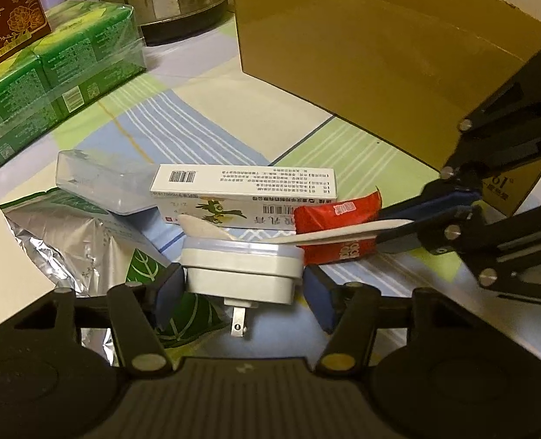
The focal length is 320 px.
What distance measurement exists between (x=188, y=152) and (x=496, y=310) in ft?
0.941

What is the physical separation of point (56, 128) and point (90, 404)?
372mm

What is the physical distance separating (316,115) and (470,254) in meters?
0.228

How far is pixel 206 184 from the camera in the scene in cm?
20.8

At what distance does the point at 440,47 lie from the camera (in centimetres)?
17.9

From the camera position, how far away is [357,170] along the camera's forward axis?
26.4 cm

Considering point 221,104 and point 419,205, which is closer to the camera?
point 419,205

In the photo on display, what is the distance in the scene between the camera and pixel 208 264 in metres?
0.151

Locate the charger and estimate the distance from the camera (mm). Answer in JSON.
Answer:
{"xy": [242, 269], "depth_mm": 149}

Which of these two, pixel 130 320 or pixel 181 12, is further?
pixel 181 12

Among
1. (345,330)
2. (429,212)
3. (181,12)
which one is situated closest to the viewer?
(345,330)

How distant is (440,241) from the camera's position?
0.131 m

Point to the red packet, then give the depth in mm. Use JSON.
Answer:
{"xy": [330, 215], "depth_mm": 187}

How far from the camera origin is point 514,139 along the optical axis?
110mm

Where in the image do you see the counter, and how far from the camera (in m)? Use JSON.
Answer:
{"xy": [207, 98], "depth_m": 0.328}

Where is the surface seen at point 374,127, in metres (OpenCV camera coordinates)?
(0.097, -0.083, 0.280)

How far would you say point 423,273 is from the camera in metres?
0.209

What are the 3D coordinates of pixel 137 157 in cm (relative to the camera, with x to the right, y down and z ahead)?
(-12.2, -5.6, 27.7)

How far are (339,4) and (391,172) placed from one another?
0.481 ft

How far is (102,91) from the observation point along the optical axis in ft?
1.097
